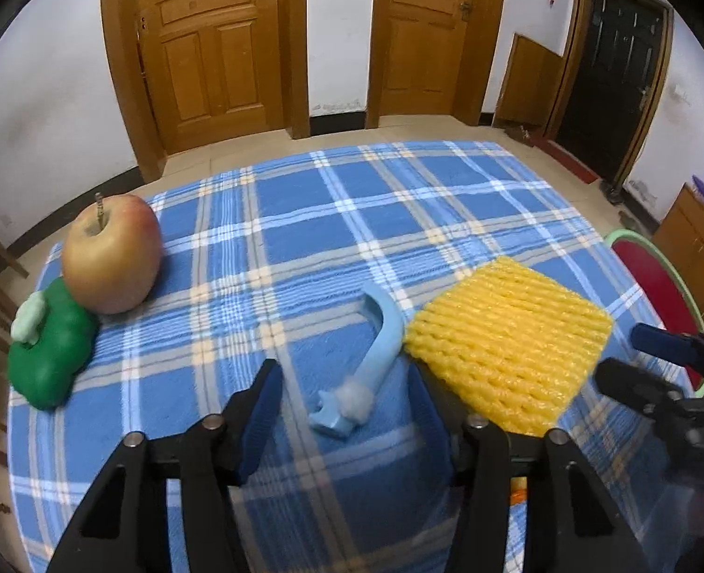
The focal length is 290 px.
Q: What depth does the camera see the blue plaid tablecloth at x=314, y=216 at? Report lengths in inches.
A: Approx. 7.4 inches.
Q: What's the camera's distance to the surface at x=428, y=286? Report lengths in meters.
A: Approx. 0.156 meters.
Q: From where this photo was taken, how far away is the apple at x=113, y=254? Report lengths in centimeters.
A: Approx. 10.6 centimeters.
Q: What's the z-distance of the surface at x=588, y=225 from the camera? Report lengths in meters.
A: Approx. 0.214 meters.
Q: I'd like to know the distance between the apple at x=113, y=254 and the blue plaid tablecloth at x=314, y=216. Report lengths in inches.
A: Approx. 5.1 inches.
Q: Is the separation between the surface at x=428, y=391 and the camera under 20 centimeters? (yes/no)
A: Yes.
